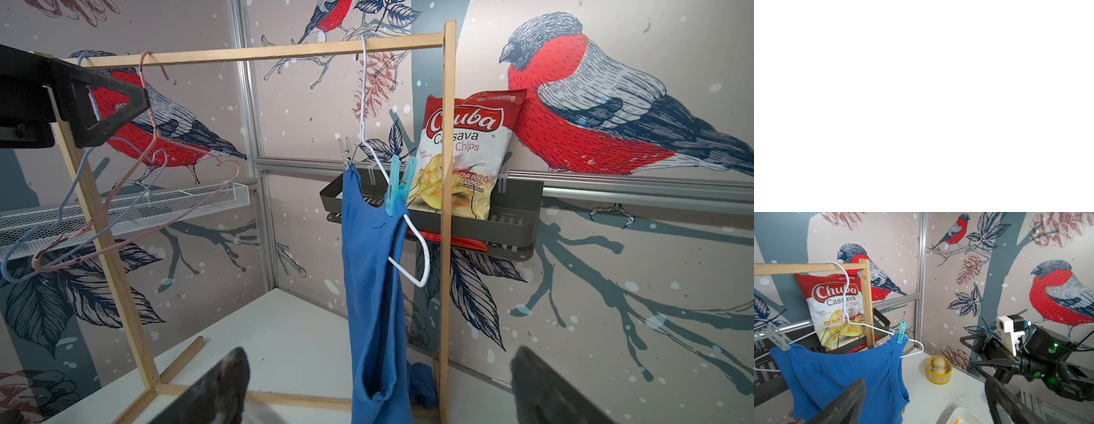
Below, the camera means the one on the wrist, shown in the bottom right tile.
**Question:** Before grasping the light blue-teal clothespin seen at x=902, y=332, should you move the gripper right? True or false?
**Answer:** False.

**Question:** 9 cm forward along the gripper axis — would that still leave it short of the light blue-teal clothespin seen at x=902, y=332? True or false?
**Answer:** True.

